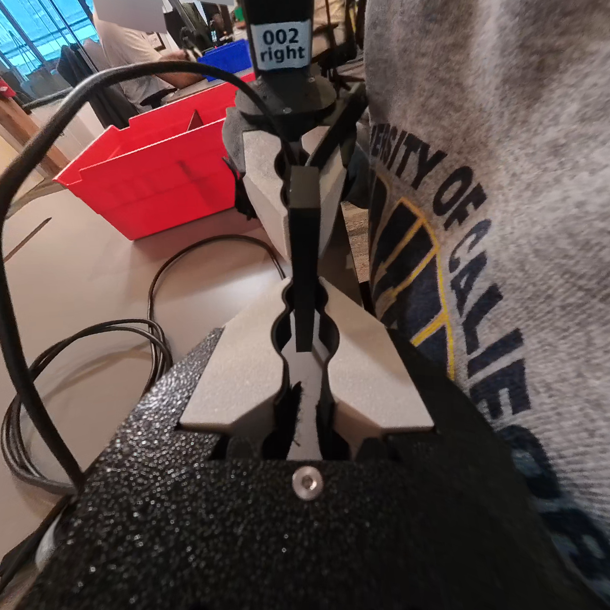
Question: How far back is the point at column 305, row 332 relative to the hub @ column 303, row 251, as seen by the camera?
Options: 11.6 centimetres | 7.2 centimetres | 4.4 centimetres | 2.7 centimetres
Answer: 4.4 centimetres

Question: Is the point at column 457, row 217 set back farther from the camera than the desk @ column 82, row 270?
Options: Yes | No
Answer: No

Question: Could you estimate how far the point at column 492, row 187 is from the camera?
Options: 2.1 centimetres | 7.4 centimetres | 3.9 centimetres
Answer: 7.4 centimetres

Question: i need the depth for the red bin @ column 158, row 184
Options: 22.7 centimetres | 31.9 centimetres | 16.1 centimetres
Answer: 31.9 centimetres

Question: Compute the norm of the vector from the hub @ column 303, row 251 to the point at column 119, row 248.
Options: 39.6 centimetres | 21.0 centimetres | 74.7 centimetres | 141.0 centimetres
Answer: 39.6 centimetres

Question: What distance is the point at column 103, row 536 from the camera at?
Options: 12.6 centimetres | 21.1 centimetres | 7.6 centimetres | 4.5 centimetres
Answer: 4.5 centimetres

